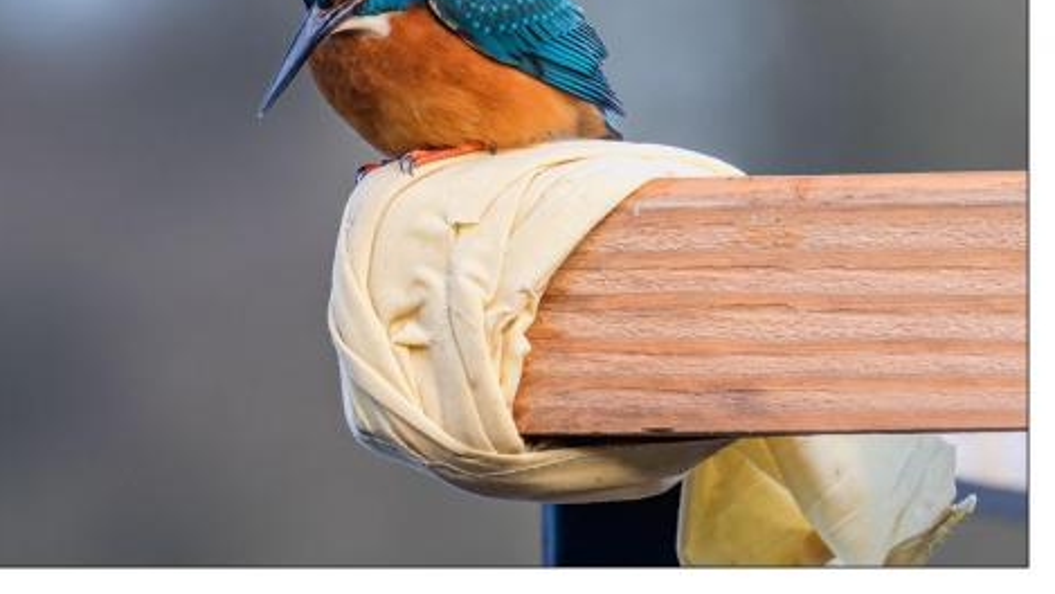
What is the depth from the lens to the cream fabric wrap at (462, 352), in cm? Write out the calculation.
Edge pixels: (359, 440), (950, 444)
Physical size across the line of sight ≈ 15.3 cm
Apparent size = sqrt((950 - 359)^2 + (444 - 440)^2) = 591 px
Focal length ≈ 18880 px
Depth = focal length * physical size / apparent size = 18880 * 15.3 / 591 = 488.8 cm
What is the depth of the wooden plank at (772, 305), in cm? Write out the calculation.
Edge pixels: (536, 308), (1027, 302)
Physical size across the line of sight ≈ 12.6 cm
Apparent size = sqrt((1027 - 536)^2 + (308 - 302)^2) = 491 px
Depth = focal length * physical size / apparent size = 18880 * 12.6 / 491 = 484.5 cm
